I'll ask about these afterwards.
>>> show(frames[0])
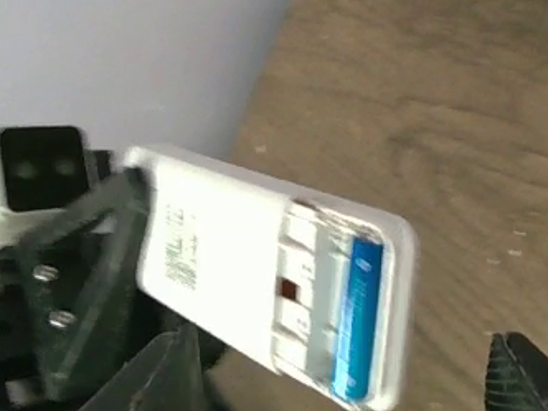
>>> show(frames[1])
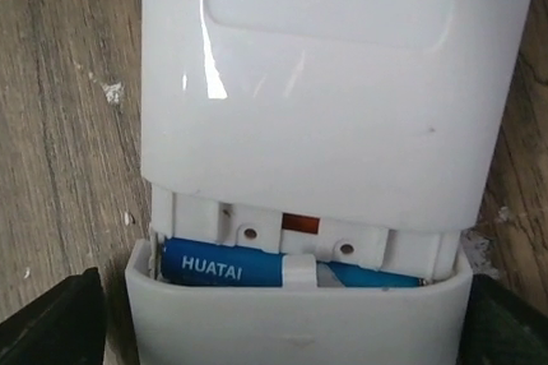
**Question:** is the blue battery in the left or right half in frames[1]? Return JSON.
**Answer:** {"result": "left"}

